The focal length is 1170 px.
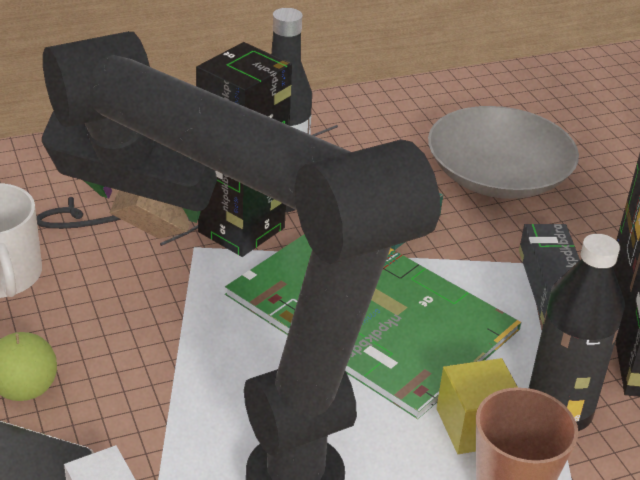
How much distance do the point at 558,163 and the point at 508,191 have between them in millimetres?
116

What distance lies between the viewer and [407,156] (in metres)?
0.724

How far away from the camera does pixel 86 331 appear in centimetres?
115.1

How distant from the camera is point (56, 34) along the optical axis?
132.02 inches

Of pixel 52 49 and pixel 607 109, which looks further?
pixel 607 109

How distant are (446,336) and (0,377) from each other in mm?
424

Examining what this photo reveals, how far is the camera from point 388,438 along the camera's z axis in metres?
1.060

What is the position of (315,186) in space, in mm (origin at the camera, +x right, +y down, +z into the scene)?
(-3, -33, 717)

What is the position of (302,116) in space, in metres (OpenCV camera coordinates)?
(-0.019, -0.131, 1.250)

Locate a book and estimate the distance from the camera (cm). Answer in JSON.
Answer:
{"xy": [395, 325], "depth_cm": 116.3}

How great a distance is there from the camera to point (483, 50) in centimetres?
341.4

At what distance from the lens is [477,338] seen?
1155 mm

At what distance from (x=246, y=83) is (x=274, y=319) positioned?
9.20 inches

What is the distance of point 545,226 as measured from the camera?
1.261 m

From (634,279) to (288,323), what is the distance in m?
0.337

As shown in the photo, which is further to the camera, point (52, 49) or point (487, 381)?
point (487, 381)

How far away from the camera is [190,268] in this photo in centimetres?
123.4

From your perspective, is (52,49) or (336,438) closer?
(52,49)

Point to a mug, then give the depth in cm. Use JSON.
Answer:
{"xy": [18, 241], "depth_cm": 115.5}
